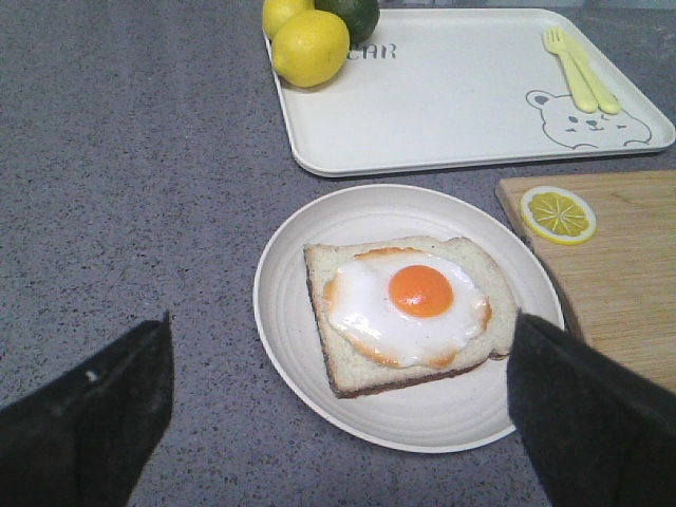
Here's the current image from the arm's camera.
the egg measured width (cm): 8.9
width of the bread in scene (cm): 13.5
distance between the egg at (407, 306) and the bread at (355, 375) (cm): 5.5
